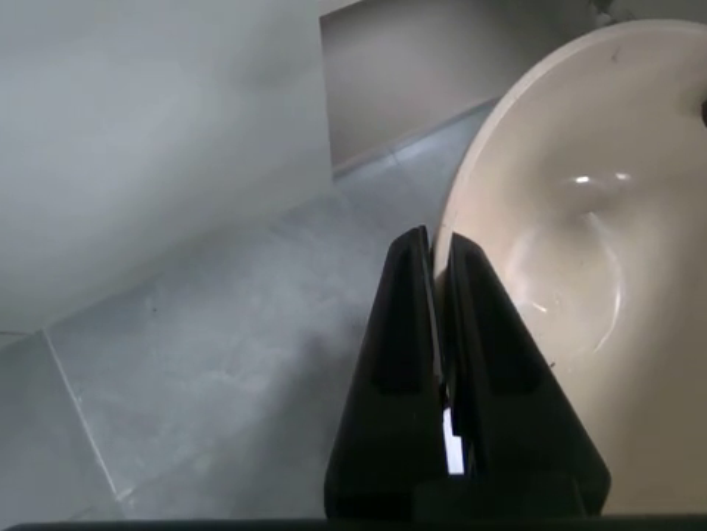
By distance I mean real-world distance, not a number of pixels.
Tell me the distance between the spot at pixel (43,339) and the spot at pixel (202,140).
17 inches

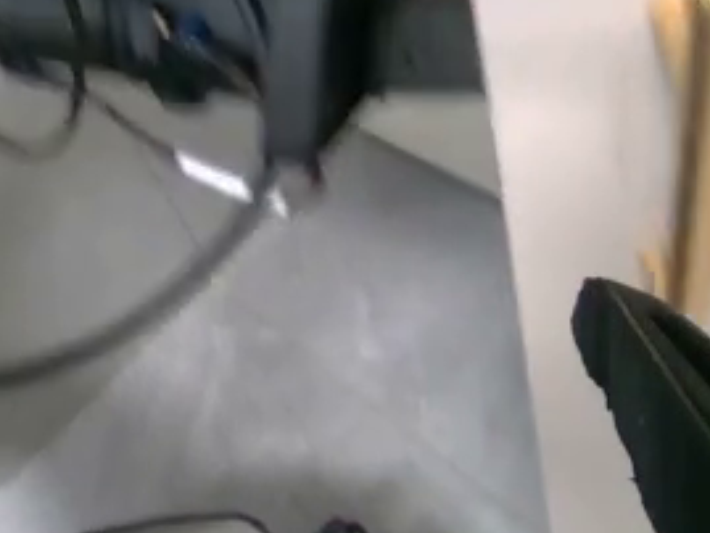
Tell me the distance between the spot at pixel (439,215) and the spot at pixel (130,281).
14 inches

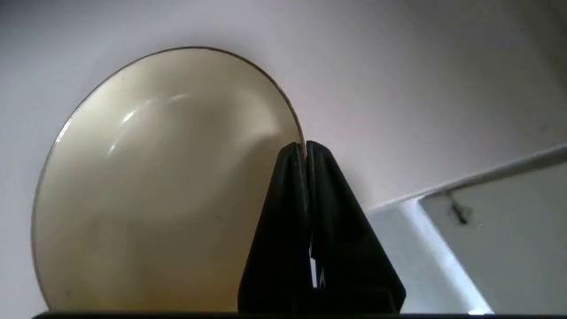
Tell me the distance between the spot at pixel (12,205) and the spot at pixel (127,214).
4 inches

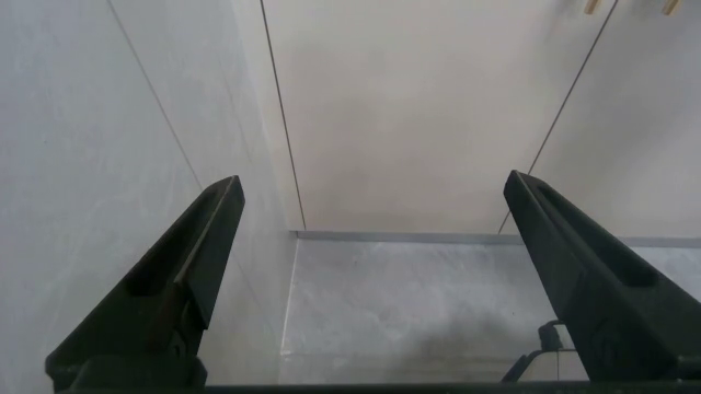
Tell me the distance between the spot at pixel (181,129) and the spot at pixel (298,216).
16 inches

